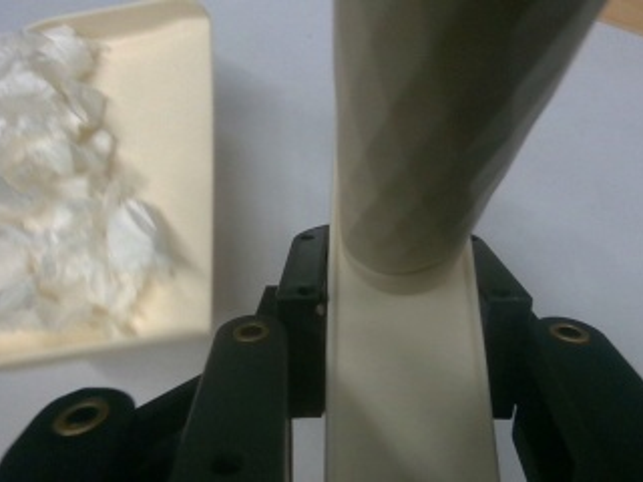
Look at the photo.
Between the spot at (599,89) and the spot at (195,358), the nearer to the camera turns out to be the spot at (195,358).
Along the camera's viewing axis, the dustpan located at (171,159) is 189 mm out.
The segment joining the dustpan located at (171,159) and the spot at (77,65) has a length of 74 mm.
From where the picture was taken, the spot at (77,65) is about 211 mm away.
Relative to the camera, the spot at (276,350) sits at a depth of 69 mm.
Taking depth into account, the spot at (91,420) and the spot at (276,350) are 27 mm apart.
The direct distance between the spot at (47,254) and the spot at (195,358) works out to 76 mm.
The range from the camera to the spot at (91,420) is 61 mm.
